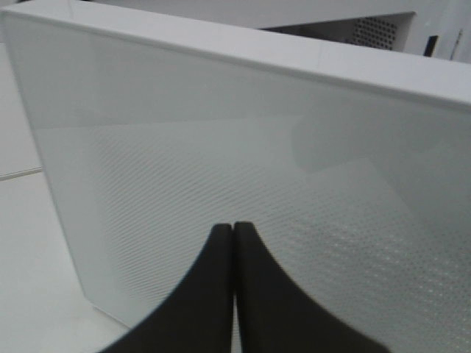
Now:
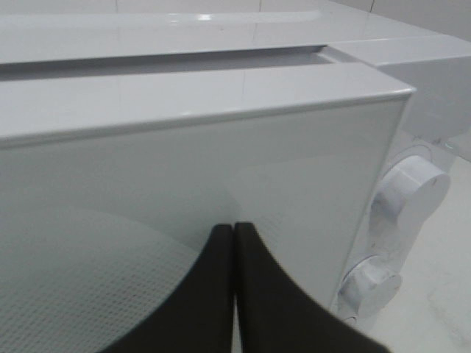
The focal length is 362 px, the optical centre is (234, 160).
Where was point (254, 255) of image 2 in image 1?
on the gripper
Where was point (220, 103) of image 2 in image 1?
out of view
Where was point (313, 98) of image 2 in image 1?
out of view
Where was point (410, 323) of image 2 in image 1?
out of view
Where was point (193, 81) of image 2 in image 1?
out of view
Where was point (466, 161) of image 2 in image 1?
out of view
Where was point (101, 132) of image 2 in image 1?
out of view
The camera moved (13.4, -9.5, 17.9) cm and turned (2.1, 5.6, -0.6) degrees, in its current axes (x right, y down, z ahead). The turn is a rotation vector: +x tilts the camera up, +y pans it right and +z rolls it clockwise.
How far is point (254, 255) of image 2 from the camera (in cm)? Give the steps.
Same point in image 1: it moves with the camera, so can't triangulate
Depth by eye ≈ 9.4 cm
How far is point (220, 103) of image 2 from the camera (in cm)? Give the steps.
Same point in image 1: out of view, so can't triangulate
Depth by eye ≈ 10.4 cm
